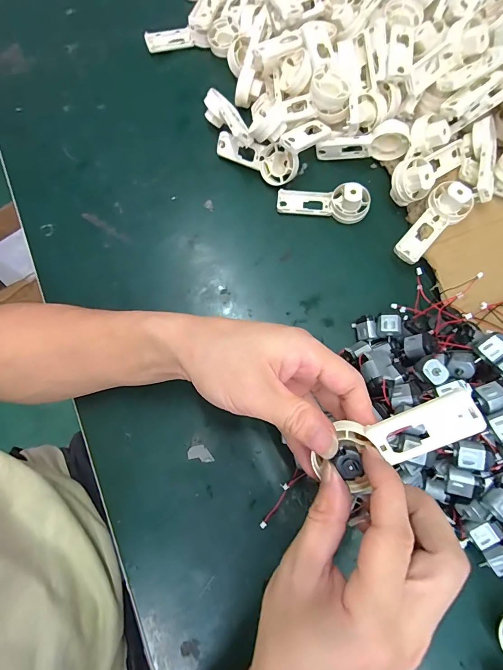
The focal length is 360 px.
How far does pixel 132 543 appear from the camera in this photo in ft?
0.973

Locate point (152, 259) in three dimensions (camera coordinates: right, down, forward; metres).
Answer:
(-0.103, -0.078, 0.372)

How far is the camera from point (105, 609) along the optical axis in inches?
13.33

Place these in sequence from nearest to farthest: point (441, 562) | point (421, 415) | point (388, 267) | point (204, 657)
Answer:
point (441, 562)
point (421, 415)
point (204, 657)
point (388, 267)

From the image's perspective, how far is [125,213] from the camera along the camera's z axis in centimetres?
39.0

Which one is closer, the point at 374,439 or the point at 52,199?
the point at 374,439

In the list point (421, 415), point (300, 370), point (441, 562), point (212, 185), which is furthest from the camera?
point (212, 185)

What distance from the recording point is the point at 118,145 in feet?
1.375

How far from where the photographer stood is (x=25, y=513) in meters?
0.309

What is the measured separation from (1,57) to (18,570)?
59.1 cm

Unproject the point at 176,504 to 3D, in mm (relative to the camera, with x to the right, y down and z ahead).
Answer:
(-63, 144, 304)

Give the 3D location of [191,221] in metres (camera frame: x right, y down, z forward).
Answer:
(-0.065, -0.122, 0.385)

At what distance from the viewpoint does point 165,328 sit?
0.770 feet

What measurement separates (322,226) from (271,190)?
0.068 meters

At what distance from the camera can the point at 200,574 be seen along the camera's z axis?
290 millimetres

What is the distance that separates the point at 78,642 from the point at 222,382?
29.6cm

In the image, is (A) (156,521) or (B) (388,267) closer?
(A) (156,521)

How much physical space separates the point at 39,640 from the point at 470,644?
331 mm

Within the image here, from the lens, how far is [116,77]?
442 millimetres

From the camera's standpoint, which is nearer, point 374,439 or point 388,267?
point 374,439

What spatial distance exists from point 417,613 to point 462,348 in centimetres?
19.8

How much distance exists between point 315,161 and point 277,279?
151 millimetres

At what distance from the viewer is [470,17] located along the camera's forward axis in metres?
0.337
